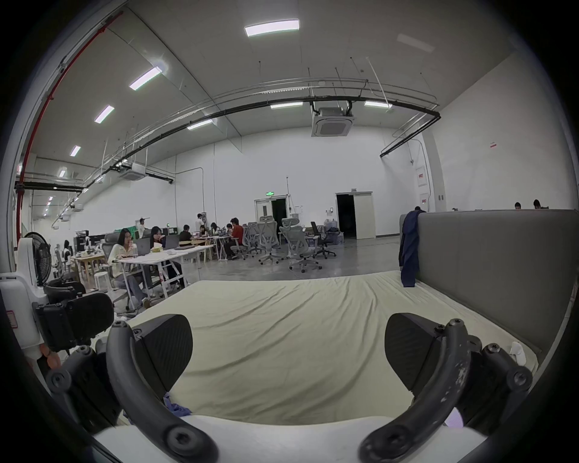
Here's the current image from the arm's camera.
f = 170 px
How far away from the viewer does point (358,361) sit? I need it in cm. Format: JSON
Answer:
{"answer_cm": 47.1}
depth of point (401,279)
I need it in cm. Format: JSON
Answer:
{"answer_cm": 106.6}
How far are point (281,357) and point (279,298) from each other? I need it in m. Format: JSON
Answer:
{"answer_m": 0.567}
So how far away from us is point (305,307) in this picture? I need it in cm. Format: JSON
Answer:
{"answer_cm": 97.0}
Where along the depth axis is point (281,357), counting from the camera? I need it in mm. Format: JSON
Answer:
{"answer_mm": 548}
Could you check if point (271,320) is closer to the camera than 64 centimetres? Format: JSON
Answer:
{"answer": false}
